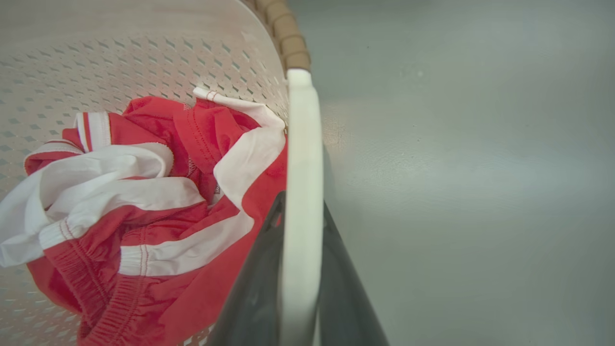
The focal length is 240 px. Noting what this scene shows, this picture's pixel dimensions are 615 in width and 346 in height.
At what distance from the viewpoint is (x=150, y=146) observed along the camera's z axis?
169 millimetres

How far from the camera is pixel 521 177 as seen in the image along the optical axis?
7.20 inches

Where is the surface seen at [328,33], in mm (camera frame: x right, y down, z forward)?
(18, -146, 213)

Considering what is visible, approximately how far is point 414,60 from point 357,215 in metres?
0.142

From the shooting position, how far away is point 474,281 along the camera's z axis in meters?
0.182

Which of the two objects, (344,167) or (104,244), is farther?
(344,167)

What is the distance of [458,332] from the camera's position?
0.179m

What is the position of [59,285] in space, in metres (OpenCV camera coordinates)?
(-0.179, 0.066, 0.159)

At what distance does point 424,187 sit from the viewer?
19.4cm

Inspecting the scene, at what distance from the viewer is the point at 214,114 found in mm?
173

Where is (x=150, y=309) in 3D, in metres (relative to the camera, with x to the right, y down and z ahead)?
(-0.098, 0.072, 0.142)

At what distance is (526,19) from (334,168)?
0.676 feet

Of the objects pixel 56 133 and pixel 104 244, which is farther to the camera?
pixel 56 133

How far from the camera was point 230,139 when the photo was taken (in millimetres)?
165

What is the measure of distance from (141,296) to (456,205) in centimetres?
23.5

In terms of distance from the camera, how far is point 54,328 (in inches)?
6.58

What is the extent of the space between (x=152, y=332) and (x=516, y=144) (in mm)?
295

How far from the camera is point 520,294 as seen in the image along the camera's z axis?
177 mm

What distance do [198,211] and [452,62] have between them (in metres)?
0.241

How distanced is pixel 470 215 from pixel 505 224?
0.027 metres

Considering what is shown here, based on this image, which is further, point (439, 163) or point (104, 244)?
point (439, 163)
